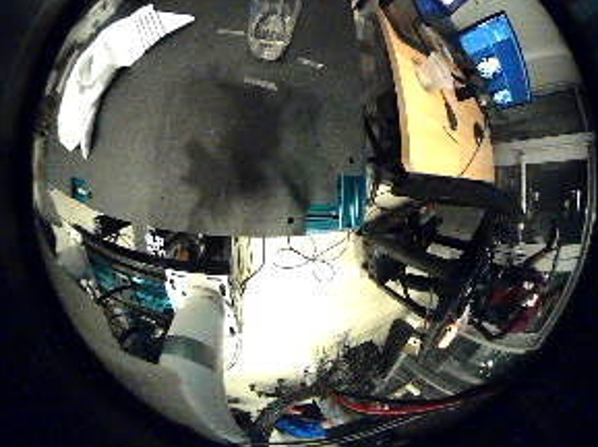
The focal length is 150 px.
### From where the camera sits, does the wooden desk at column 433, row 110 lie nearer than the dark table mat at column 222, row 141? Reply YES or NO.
NO

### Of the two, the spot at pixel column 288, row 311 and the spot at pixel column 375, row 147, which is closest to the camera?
The spot at pixel column 375, row 147

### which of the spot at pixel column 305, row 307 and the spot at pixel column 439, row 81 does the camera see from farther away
The spot at pixel column 305, row 307

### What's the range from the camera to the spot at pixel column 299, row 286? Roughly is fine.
About 127 cm

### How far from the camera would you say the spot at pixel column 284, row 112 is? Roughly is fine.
About 18 cm

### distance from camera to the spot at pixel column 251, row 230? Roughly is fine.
About 21 cm

